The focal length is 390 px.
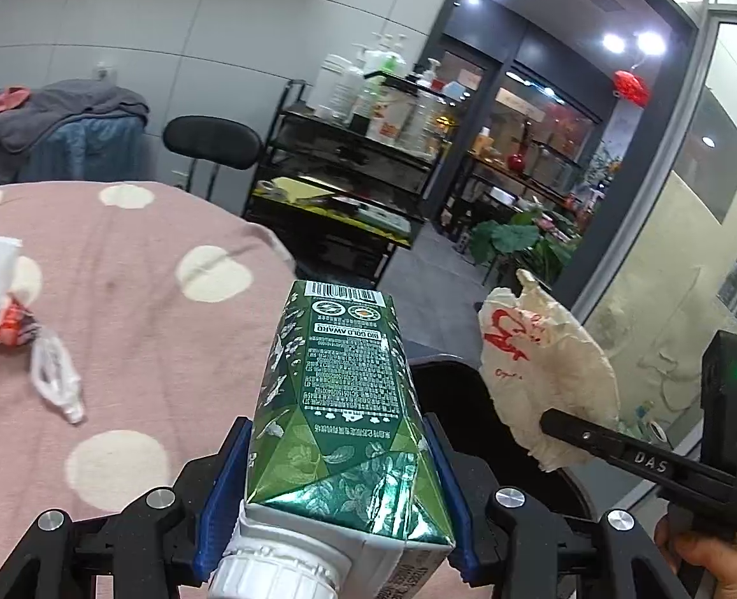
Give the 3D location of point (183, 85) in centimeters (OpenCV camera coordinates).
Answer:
(-59.8, -72.7, 105.9)

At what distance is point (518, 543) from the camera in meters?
0.06

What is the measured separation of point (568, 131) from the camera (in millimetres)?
3980

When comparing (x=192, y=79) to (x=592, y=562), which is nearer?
(x=592, y=562)

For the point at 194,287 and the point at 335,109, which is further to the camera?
the point at 335,109

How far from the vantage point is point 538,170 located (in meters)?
4.09

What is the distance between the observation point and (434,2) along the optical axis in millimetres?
969

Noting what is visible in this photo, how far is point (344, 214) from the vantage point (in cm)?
70.6

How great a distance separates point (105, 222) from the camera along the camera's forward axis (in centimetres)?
32.0

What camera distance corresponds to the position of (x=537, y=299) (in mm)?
220

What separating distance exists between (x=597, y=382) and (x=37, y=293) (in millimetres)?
411

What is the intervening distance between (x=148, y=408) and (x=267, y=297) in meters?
0.14

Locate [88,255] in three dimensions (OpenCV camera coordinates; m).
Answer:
(-0.246, -0.044, 0.280)

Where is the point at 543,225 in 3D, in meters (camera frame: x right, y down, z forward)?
(1.114, -0.480, 2.284)

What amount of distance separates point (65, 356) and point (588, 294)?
1703mm

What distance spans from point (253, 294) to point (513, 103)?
457.0 centimetres

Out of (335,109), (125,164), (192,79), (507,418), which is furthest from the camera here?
(192,79)

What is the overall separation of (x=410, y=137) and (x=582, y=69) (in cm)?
449.4

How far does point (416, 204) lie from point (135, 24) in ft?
3.80

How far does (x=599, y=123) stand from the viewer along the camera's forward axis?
3889 millimetres

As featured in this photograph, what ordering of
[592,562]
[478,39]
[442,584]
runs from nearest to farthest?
[592,562] < [442,584] < [478,39]

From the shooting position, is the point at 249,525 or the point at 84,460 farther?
the point at 84,460

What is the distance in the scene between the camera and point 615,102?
12.262 ft
